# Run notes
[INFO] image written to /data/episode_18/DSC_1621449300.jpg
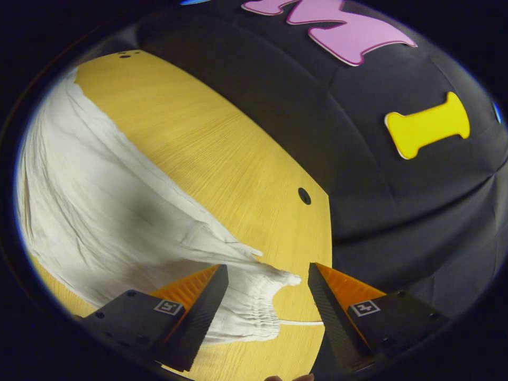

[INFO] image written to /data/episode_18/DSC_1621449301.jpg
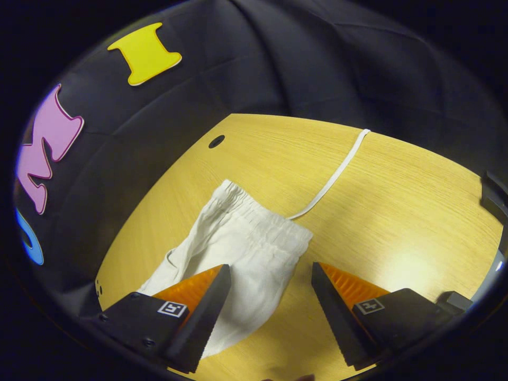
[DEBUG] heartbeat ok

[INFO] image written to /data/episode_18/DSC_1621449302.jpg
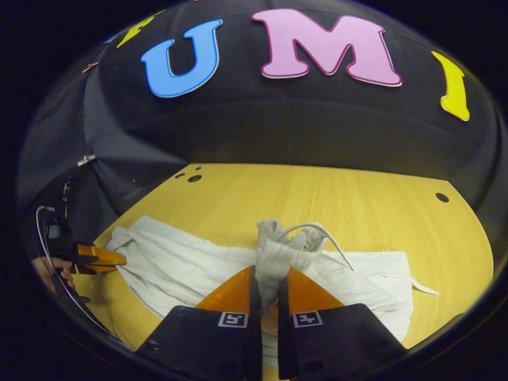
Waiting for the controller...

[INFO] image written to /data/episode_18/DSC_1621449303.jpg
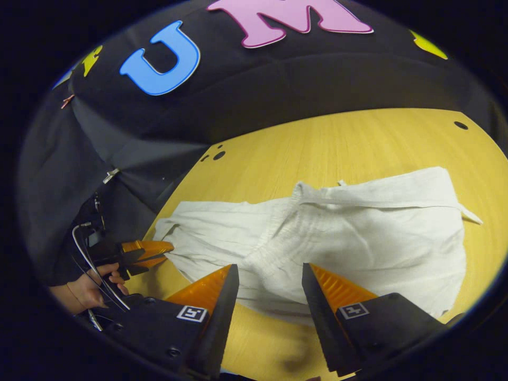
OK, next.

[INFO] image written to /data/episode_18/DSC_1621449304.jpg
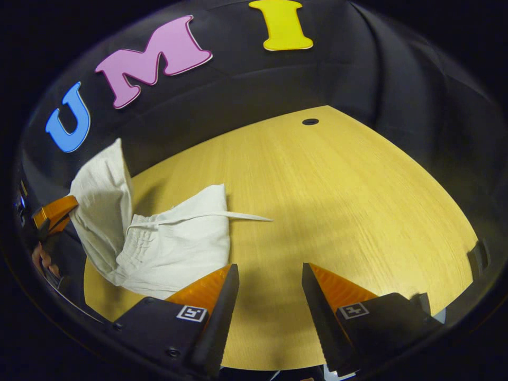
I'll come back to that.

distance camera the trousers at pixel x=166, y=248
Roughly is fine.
0.27 meters.

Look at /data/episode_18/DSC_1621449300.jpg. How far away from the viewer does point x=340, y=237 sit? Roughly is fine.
0.55 meters.

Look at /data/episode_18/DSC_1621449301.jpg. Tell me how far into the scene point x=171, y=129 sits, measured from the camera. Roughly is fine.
0.43 meters.

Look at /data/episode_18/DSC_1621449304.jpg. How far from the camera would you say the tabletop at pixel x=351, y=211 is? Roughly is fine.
0.23 meters.

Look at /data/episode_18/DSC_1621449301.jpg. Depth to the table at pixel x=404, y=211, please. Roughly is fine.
0.11 meters.

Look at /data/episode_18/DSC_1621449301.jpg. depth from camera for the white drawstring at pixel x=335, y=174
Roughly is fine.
0.18 meters.

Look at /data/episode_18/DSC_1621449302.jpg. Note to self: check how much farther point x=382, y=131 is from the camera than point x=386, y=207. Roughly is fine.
0.07 meters.

